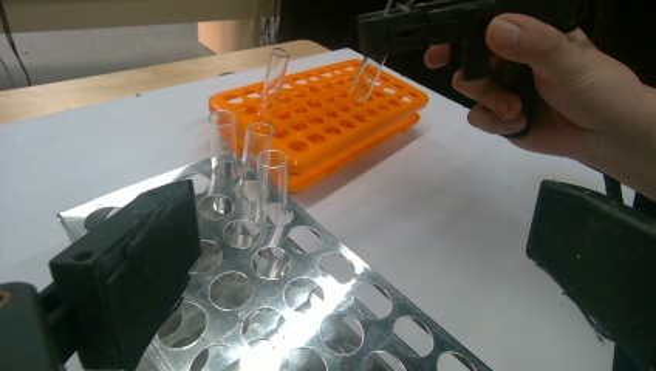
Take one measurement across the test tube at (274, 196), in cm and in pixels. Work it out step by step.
Actual size ≈ 4.1 cm
Edges: (272, 150), (276, 224)
Apparent size = √((276 − 272)² + (224 − 150)²) = 74 px
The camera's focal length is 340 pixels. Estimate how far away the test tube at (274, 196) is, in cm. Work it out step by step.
Distance = focal length × actual size ÷ apparent size = 340 × 4.1 ÷ 74 = 18.8 cm
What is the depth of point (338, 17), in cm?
136.8
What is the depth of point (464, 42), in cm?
20.9
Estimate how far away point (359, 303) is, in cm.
15.7
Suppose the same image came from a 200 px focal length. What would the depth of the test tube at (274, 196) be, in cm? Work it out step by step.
Distance = focal length × actual size ÷ apparent size = 200 × 4.1 ÷ 74 = 11.1 cm
